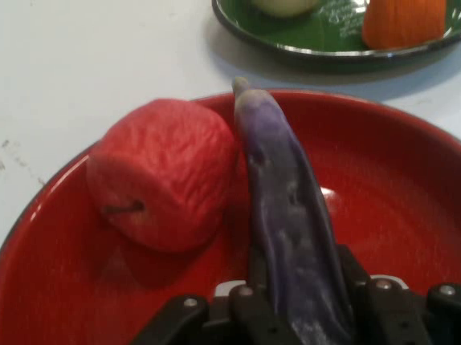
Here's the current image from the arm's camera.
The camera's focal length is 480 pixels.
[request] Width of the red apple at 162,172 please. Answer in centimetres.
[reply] Approx. 6.9 centimetres
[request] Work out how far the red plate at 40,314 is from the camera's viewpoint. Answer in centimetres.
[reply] Approx. 22.1 centimetres
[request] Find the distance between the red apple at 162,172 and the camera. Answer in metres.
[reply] Approx. 0.214 metres
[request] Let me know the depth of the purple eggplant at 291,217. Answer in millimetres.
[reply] Approx. 186 millimetres
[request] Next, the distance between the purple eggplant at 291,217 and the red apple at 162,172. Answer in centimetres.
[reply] Approx. 6.2 centimetres
